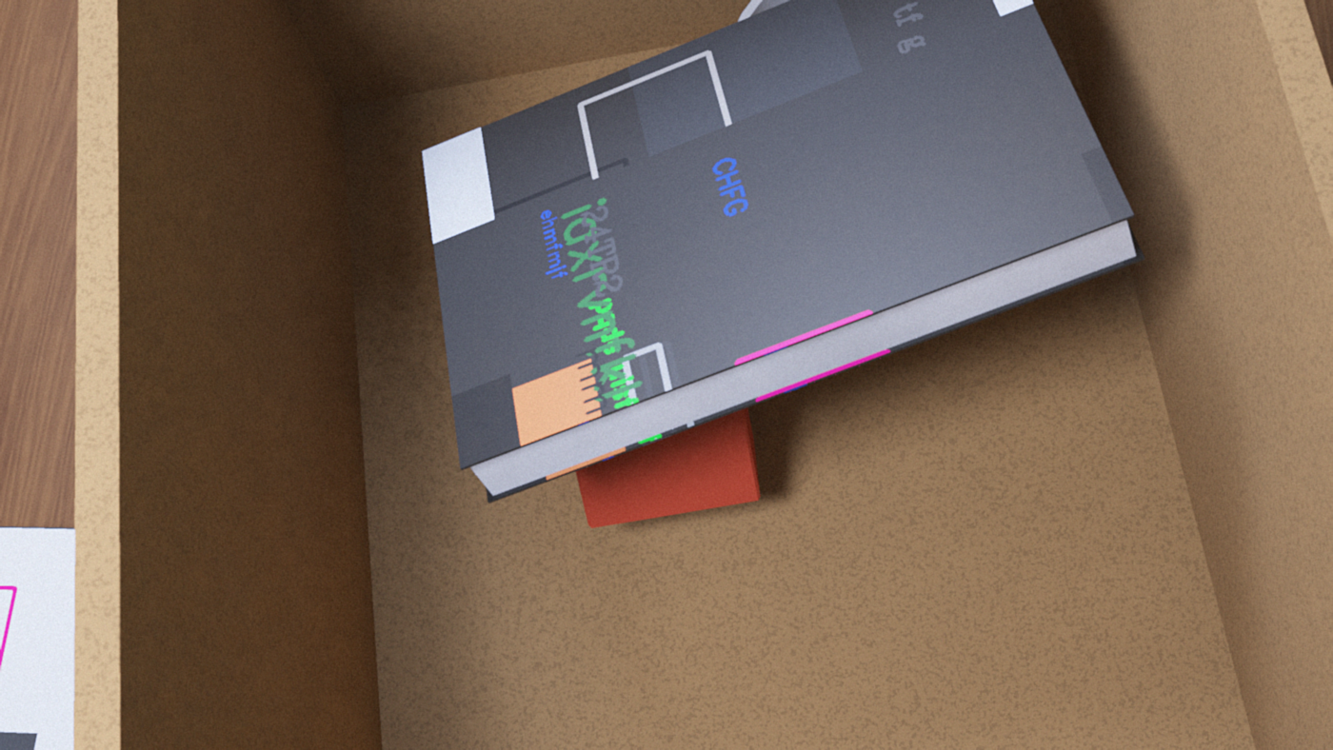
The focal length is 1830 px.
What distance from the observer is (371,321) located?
67.7cm

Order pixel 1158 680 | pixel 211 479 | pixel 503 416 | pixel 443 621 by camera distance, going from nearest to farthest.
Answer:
pixel 211 479 < pixel 503 416 < pixel 1158 680 < pixel 443 621

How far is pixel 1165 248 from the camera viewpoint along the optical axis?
57.9cm

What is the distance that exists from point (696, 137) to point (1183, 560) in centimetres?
21.2

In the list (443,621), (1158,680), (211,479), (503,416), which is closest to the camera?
(211,479)

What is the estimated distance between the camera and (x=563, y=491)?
640 millimetres

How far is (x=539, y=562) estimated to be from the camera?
2.070 ft

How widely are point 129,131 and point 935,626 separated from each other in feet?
0.98

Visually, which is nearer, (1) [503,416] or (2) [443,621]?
(1) [503,416]

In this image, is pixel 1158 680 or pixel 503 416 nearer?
pixel 503 416

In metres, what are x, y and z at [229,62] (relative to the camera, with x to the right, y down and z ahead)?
(-0.136, -0.098, 0.572)

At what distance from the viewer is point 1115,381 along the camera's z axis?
629 millimetres

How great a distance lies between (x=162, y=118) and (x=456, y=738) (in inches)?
9.12

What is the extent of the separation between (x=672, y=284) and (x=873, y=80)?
8.9 centimetres

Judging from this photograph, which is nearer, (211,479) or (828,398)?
(211,479)

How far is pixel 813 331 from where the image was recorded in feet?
1.66

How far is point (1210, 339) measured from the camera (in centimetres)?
53.9

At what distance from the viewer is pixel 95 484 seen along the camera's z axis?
0.42m

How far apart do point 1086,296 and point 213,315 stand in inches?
11.96

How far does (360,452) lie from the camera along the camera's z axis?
2.139 ft

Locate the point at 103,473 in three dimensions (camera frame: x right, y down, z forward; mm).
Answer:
(-130, 23, 423)

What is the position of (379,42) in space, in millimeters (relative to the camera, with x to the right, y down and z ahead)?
(-107, -124, 682)

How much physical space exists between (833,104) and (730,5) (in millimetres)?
149
